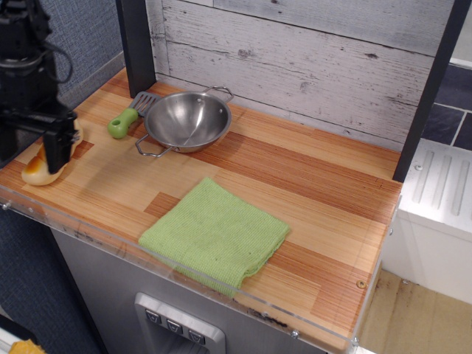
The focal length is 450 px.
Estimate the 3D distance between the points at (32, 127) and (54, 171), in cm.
4.5
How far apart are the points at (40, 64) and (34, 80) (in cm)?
1.5
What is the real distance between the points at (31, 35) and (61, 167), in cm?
12.7
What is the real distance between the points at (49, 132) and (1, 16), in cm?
10.0
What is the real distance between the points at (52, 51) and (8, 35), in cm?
5.0
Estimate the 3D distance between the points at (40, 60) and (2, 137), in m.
0.091
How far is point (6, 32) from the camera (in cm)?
35.6
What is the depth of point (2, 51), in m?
0.366
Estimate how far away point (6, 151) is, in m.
0.438
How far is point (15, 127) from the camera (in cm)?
41.8
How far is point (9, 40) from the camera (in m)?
0.361
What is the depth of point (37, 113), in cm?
39.5
